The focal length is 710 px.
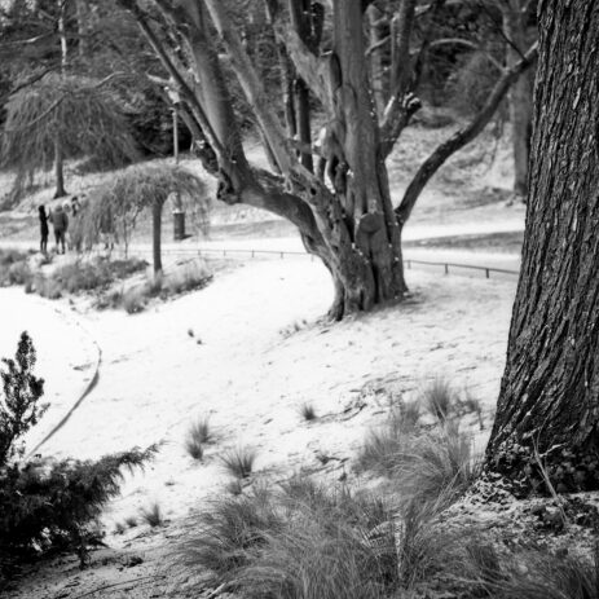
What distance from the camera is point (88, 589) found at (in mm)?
3200

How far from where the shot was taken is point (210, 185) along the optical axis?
30.7m

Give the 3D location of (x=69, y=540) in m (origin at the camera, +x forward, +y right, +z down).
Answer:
(4.04, -1.31, 1.37)

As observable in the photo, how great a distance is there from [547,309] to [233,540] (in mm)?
1705

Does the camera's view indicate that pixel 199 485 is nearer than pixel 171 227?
Yes

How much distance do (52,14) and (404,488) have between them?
8.43 m

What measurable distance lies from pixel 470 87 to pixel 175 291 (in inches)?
589

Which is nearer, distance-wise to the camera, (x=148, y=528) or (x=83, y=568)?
(x=83, y=568)

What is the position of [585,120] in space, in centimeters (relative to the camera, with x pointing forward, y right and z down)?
(279, 111, -69)

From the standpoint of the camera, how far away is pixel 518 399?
3.10m

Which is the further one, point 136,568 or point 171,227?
point 171,227

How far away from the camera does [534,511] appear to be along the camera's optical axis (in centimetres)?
280

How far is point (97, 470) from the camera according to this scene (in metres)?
3.99

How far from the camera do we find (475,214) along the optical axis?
22.5 metres

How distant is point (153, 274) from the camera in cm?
1768

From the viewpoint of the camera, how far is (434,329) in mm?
8722

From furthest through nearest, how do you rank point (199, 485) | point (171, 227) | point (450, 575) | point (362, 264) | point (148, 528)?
1. point (171, 227)
2. point (362, 264)
3. point (199, 485)
4. point (148, 528)
5. point (450, 575)

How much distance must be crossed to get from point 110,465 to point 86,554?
0.53 metres

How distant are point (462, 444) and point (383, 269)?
6341 mm

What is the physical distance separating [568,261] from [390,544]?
1.30 metres

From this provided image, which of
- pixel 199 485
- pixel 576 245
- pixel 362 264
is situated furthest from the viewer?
pixel 362 264

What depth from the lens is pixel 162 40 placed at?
907 centimetres

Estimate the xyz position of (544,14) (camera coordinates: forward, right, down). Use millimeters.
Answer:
(3000, 1025, -1194)
